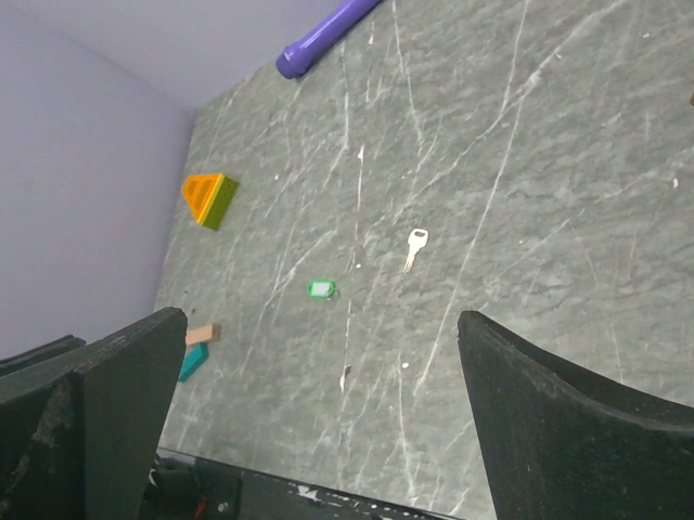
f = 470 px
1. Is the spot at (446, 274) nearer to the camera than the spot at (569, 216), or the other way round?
spot at (569, 216)
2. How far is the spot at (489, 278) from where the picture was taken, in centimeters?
46.5
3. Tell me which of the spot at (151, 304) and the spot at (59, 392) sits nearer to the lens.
spot at (59, 392)
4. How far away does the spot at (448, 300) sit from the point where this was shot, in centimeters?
48.9
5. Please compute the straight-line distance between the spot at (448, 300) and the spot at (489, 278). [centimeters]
4.9
